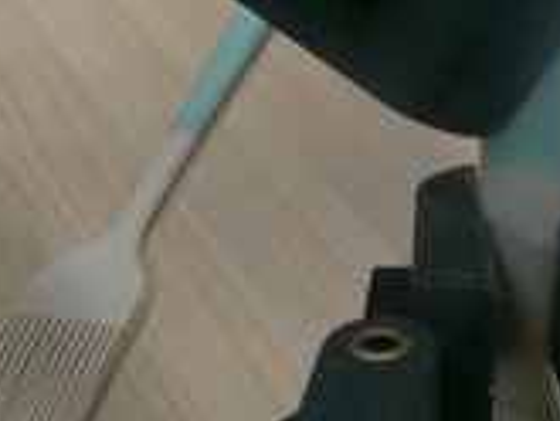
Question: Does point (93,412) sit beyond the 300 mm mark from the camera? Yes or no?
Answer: No

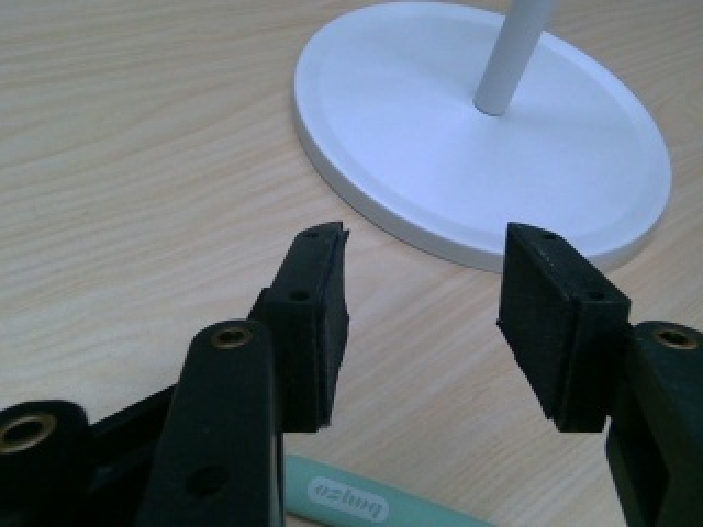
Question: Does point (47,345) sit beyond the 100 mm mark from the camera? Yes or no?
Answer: Yes

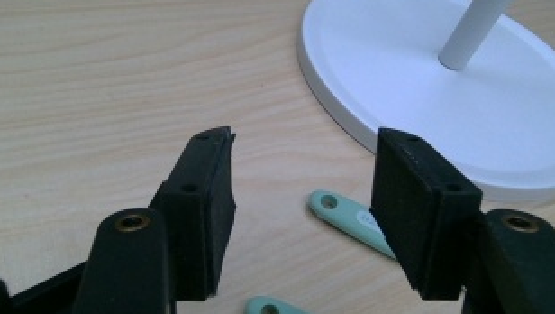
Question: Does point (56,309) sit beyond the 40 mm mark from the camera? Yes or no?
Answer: Yes

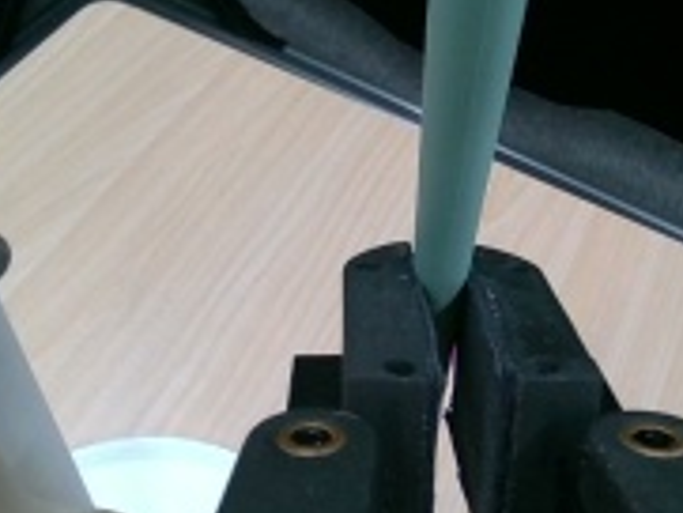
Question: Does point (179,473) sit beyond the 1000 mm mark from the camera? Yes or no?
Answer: No

